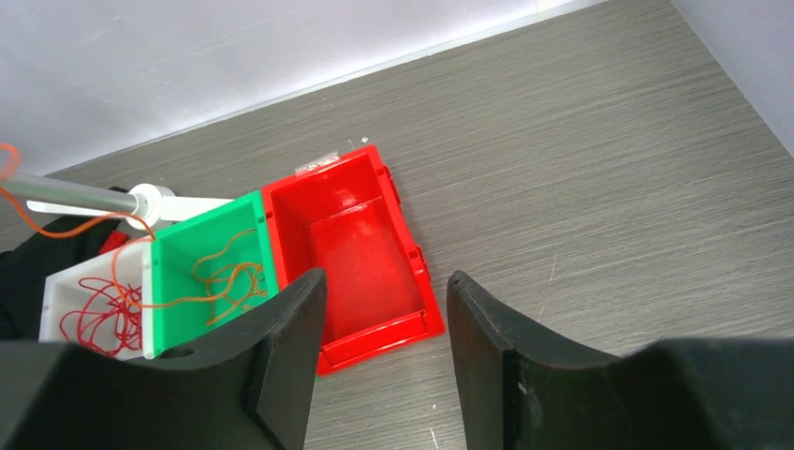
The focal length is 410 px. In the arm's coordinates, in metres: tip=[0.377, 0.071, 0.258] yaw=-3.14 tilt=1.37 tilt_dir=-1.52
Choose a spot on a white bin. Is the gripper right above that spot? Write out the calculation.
White bin: pixel (67, 295)
Where the gripper would land: (453, 376)
Gap right in the picture ≈ -0.380 m
Gap up in the picture ≈ 0.081 m
Picture right, in the arm's axes = (cos(yaw), sin(yaw)) = (cos(-3.14), sin(-3.14)) = (-1.000, -0.002)
Picture up, in the arm's axes = (-sin(yaw), cos(yaw)) = (0.002, -1.000)
Move = gap right × picture right + gap up × picture up = -0.380 × (-1.000, -0.002) + 0.081 × (0.002, -1.000) = (0.380, -0.080) m
New position = tip + move = (0.377, 0.071) + (0.380, -0.080) = (0.757, -0.009) m
Distance to move = √(0.380² + (-0.080)²) = 0.388 m
Lined up (within 0.02 m)? 0.388 ≥ 0.02, so no
